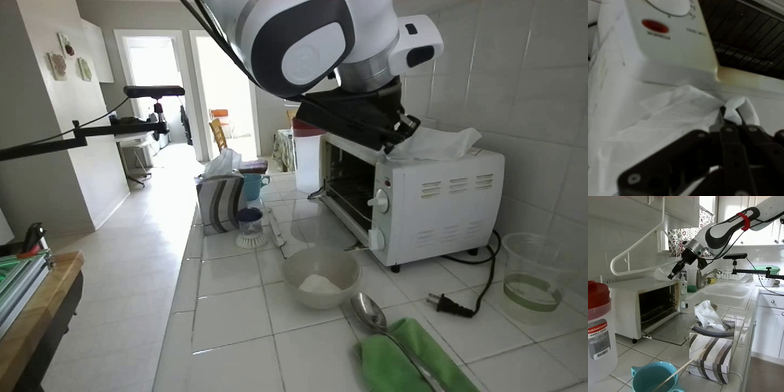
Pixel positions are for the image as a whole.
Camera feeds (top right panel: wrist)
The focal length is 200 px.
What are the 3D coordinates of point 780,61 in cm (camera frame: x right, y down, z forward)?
(18.7, -7.2, 38.7)

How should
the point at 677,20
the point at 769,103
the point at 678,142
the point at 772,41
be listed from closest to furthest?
the point at 678,142, the point at 677,20, the point at 769,103, the point at 772,41

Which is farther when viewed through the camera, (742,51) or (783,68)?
(783,68)

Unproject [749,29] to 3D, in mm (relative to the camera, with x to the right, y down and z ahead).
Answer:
(100, -108, 311)

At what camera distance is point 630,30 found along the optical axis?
11.3 centimetres

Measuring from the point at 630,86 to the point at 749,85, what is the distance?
0.284ft

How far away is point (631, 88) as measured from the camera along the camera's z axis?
0.125 m

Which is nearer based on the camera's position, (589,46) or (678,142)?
(678,142)

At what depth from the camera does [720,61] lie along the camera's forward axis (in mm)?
360

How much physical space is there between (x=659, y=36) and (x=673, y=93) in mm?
38

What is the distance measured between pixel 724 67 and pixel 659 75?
1.98 inches

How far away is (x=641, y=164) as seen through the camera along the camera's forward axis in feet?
0.313

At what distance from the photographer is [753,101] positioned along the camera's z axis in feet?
0.552

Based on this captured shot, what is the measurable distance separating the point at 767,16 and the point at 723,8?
70 millimetres

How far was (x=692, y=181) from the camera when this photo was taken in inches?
4.48

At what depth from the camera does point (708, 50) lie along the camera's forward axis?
0.438ft

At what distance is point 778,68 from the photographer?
40.4cm
